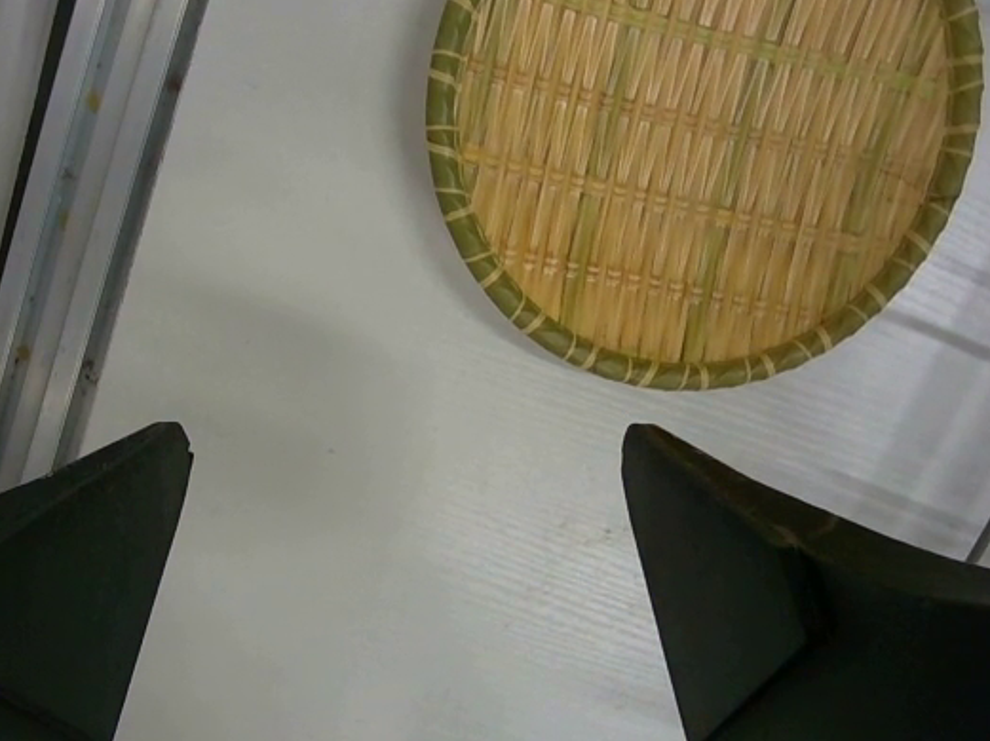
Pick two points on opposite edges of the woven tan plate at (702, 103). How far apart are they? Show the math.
Real span ~ 17.5 cm
Edge pixels: (430, 141), (973, 141)
Apparent span = 973 - 430 = 543 px
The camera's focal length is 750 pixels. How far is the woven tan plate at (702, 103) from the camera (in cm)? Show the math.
Depth = focal length * real span / apparent span = 750 * 17.5 / 543 = 24.2 cm
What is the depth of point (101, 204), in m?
0.275
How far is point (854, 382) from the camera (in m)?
0.276
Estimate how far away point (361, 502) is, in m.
0.278
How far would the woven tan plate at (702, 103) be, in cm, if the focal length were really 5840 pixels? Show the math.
Depth = focal length * real span / apparent span = 5840 * 17.5 / 543 = 188.2 cm
